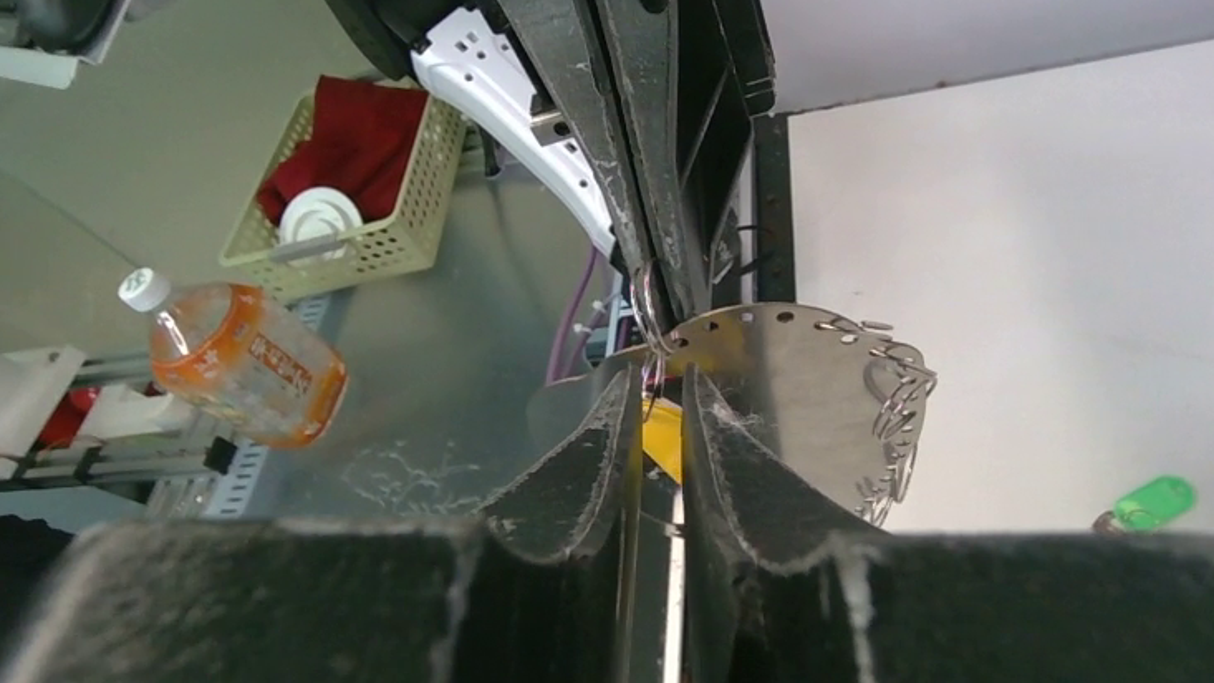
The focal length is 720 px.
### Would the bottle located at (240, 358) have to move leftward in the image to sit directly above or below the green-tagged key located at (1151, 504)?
no

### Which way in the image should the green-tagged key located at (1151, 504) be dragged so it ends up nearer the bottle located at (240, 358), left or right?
left

